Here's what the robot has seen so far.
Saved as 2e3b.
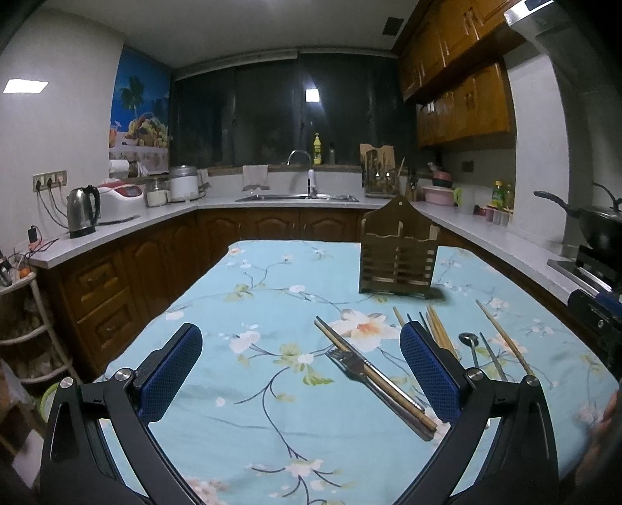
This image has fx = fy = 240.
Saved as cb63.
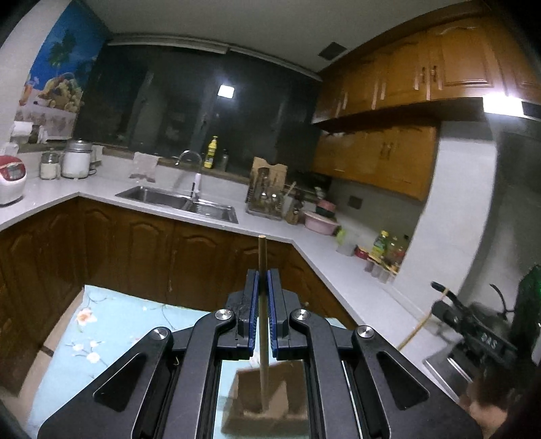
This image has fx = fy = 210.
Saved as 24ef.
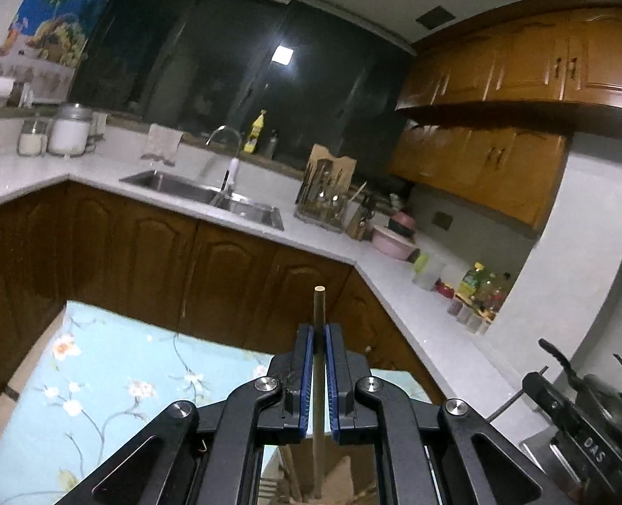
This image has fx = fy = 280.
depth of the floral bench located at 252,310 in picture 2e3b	387mm
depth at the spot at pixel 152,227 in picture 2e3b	1086mm
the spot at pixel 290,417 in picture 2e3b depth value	195mm
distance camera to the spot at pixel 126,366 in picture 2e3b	229mm
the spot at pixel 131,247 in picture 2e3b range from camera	929mm
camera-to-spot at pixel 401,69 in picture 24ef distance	1625mm
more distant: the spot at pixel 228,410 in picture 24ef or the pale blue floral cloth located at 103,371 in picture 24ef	the pale blue floral cloth located at 103,371 in picture 24ef
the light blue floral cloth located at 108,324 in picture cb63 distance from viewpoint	345mm
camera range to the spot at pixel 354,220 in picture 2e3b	1430mm
